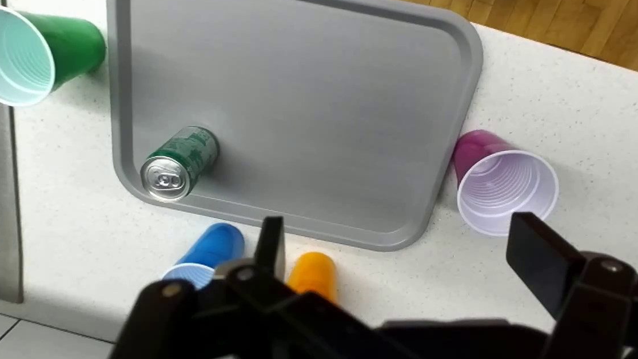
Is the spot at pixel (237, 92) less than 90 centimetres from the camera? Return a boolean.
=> True
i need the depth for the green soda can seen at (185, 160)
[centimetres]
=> The depth is 43.9 centimetres.
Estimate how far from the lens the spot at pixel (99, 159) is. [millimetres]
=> Close to 559 millimetres.
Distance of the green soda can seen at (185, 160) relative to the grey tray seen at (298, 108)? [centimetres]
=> approx 14.6 centimetres
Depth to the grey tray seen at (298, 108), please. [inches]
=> Depth: 19.8 inches.
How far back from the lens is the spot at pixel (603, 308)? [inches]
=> 3.5 inches from the camera.
